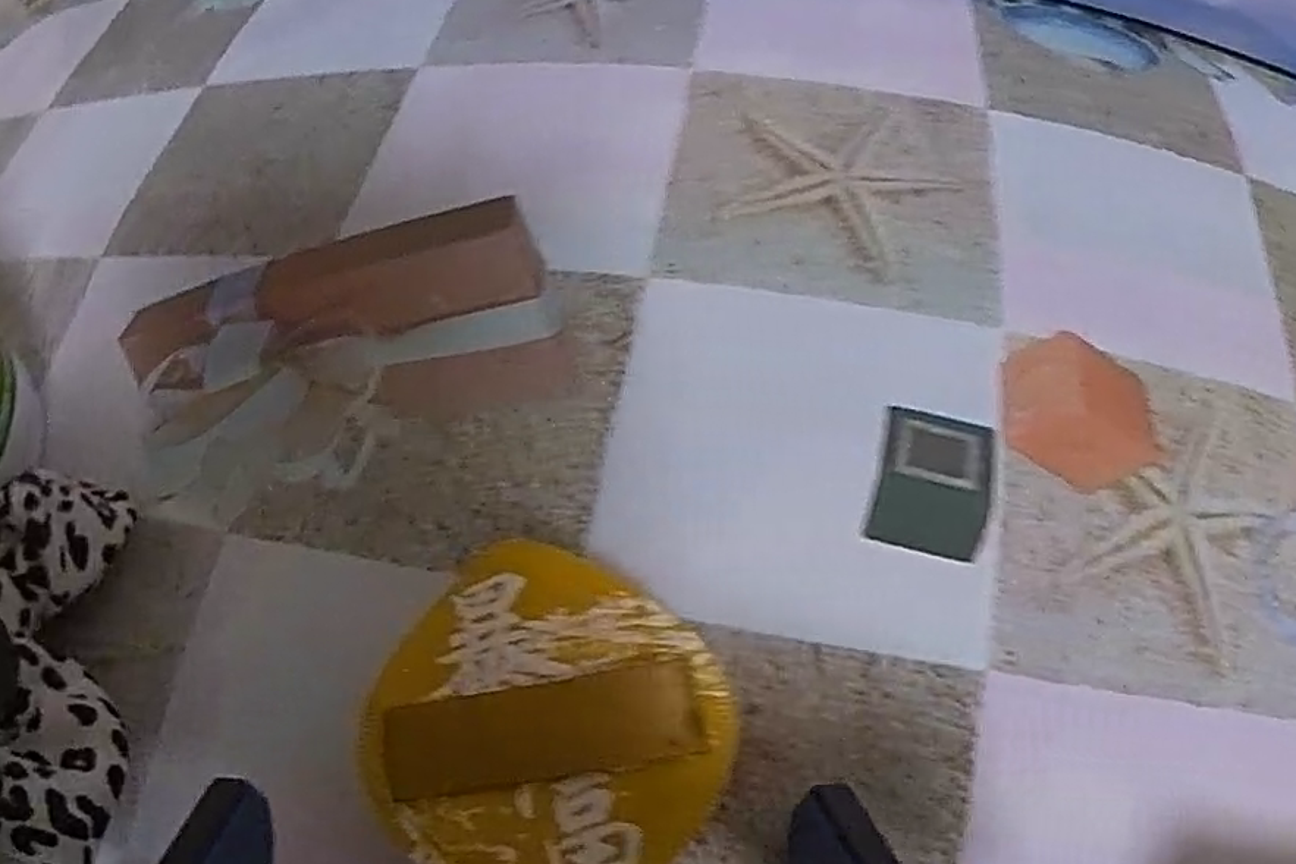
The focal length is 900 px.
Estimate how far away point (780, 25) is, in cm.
18.1
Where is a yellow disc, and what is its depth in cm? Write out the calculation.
Position in the image: (524, 613)
Edge pixels: (407, 636), (685, 845)
Size in pixels = sqrt((685 - 407)^2 + (845 - 636)^2) = 348 px
Real size ≈ 4.9 cm
Depth = focal length * real size / size in pixels = 900 * 4.9 / 348 = 12.7 cm
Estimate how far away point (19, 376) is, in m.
0.172
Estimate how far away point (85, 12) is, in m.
0.257
